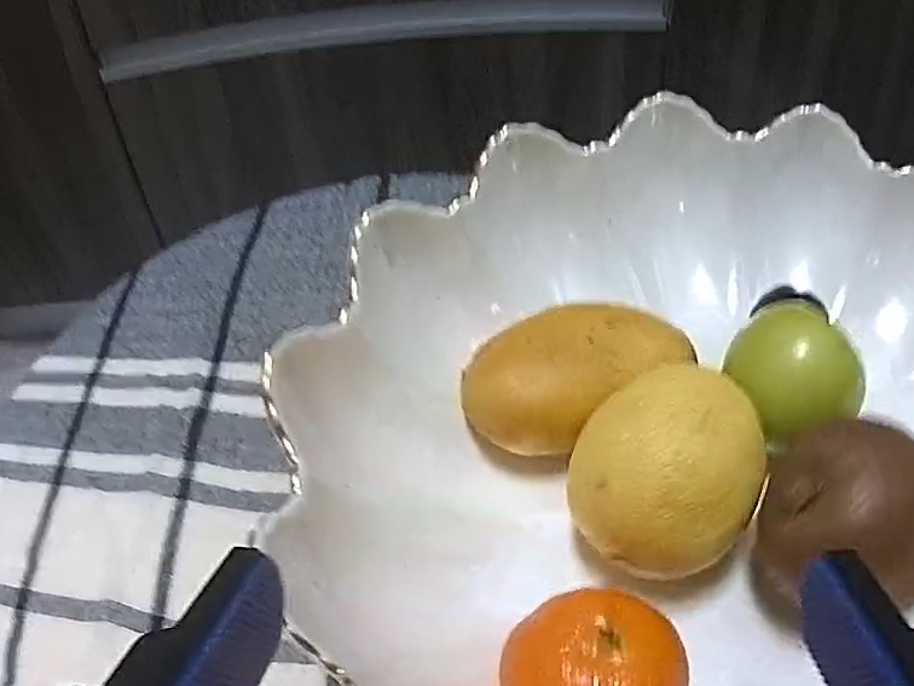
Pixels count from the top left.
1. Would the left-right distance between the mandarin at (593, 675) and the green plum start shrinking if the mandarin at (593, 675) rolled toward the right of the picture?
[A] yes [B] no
[A]
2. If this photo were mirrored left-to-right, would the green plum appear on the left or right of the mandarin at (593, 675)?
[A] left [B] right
[A]
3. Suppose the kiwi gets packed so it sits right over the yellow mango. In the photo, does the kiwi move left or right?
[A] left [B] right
[A]
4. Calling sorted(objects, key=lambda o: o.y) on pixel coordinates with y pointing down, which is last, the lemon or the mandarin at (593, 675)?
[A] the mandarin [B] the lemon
[A]
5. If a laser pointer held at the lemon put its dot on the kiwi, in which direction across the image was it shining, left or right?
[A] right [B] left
[A]
